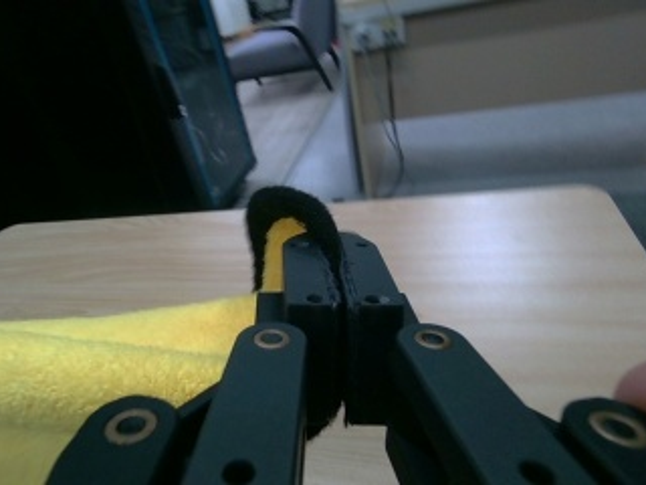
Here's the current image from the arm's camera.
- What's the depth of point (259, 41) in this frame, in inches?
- ~75.3 inches
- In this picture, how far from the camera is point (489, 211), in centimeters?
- ~41.7 centimeters
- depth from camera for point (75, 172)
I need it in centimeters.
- ~121.2 centimeters
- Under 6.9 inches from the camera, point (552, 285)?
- no
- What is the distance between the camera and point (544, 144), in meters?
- ~1.737 meters
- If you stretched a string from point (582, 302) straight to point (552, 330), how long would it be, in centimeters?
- ~3.4 centimeters
